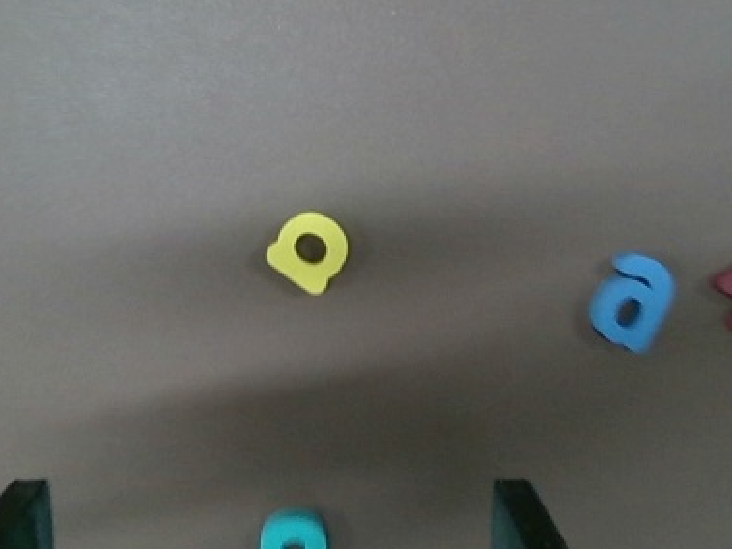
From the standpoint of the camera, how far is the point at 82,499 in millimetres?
271

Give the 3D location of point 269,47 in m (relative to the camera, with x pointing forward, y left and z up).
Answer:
(0.250, 0.033, 0.078)

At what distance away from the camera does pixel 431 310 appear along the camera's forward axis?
0.274m

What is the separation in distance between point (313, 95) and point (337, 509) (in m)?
0.151

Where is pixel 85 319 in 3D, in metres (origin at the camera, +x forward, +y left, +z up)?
(0.259, 0.099, -0.016)

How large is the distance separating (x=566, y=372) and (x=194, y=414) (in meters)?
0.137

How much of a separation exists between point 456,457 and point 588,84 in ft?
0.471

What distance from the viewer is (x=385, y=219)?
266 millimetres

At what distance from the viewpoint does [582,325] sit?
282 millimetres

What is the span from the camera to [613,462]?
29.3 cm

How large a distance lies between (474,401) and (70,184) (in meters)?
0.164

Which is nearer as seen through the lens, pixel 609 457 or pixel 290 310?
pixel 290 310

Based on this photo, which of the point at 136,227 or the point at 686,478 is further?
the point at 686,478

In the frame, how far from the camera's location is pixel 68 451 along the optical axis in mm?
267

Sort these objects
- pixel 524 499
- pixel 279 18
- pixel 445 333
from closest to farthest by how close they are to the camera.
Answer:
pixel 524 499 → pixel 279 18 → pixel 445 333

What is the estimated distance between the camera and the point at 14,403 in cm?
26.1

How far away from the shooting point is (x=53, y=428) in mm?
265

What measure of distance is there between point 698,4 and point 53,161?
233 millimetres

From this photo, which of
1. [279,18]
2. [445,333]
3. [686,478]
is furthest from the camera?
[686,478]

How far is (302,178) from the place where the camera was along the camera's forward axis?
260 millimetres

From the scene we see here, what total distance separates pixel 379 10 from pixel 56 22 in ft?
0.360

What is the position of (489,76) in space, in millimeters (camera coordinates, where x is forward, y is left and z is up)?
(261, -43, 70)

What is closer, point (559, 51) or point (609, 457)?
point (559, 51)
